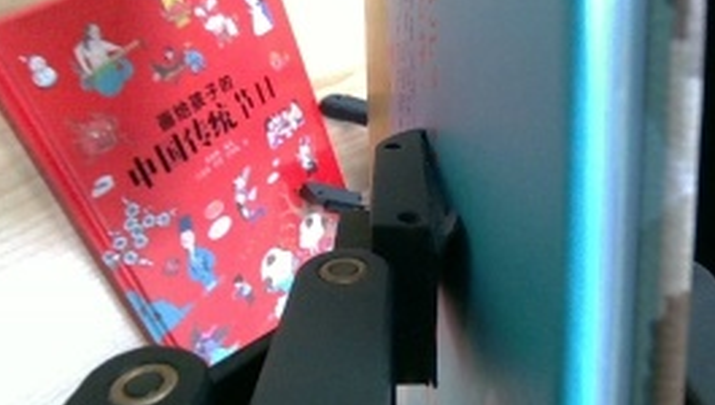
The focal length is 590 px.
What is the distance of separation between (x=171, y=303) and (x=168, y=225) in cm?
4.4

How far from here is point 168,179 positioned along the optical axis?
32.5 centimetres

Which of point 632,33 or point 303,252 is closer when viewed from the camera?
point 632,33

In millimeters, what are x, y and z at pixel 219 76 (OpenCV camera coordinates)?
(-78, -73, 342)

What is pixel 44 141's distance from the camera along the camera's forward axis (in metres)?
0.273

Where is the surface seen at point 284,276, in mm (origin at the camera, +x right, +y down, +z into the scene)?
(-48, 50, 405)

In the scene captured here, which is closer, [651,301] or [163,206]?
[651,301]

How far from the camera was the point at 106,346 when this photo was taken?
32.2 cm

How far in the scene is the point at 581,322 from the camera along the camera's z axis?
51 millimetres

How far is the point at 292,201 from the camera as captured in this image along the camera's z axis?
15.83 inches

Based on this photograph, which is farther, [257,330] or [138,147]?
[257,330]

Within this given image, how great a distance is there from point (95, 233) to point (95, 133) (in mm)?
49

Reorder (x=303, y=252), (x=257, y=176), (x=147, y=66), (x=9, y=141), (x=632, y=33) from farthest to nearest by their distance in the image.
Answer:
1. (x=303, y=252)
2. (x=257, y=176)
3. (x=147, y=66)
4. (x=9, y=141)
5. (x=632, y=33)

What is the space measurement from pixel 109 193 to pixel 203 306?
0.091 m

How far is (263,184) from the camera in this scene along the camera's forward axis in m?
0.378

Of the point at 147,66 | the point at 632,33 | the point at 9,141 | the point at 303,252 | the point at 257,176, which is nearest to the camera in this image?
the point at 632,33

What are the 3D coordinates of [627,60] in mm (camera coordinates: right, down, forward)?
(23, -12, 47)

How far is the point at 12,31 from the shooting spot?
25.7 cm

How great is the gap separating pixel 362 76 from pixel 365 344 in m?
0.414

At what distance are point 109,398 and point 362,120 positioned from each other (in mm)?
370

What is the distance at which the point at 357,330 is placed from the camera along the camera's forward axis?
6.6cm

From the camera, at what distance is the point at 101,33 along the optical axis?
286 mm

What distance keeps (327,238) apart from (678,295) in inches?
15.33
